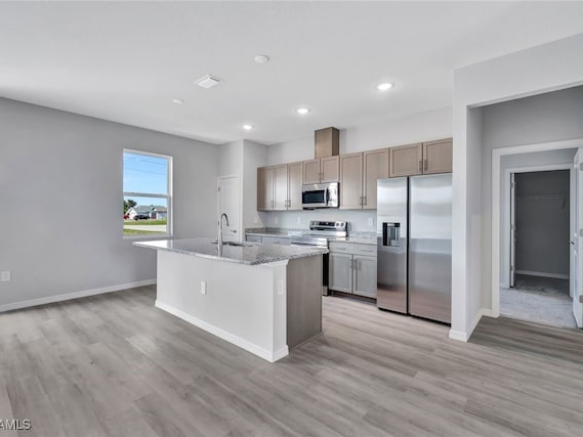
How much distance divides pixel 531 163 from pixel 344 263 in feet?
10.9

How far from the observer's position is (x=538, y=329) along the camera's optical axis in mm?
3247

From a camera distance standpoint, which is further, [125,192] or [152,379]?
[125,192]

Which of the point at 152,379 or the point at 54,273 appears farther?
the point at 54,273

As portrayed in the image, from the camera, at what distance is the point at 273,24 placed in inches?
87.8

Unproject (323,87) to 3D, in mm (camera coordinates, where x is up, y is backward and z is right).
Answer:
(1522, -3391, 367)

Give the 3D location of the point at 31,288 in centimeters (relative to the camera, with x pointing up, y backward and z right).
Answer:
(-94, -391, -353)

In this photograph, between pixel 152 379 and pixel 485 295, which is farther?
pixel 485 295

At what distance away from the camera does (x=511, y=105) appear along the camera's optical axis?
3462 mm

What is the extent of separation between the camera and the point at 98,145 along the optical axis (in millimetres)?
4498

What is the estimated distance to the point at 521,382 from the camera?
2217 millimetres

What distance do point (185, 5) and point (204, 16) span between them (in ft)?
0.49

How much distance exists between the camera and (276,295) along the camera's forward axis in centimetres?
253

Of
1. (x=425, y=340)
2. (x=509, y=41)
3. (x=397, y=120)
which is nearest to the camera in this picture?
(x=509, y=41)

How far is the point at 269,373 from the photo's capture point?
2.31 metres

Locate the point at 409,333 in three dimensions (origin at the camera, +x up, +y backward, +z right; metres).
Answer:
(-1.23, -3.14, 1.26)

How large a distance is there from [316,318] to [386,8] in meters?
2.73

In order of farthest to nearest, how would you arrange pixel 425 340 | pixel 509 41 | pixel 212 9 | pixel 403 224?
pixel 403 224, pixel 425 340, pixel 509 41, pixel 212 9

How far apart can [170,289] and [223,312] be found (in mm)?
1128

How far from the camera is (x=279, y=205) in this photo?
567 centimetres

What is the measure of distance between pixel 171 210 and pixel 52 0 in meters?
3.75

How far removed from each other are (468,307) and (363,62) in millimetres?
2700

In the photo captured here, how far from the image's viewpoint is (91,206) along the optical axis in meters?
4.42
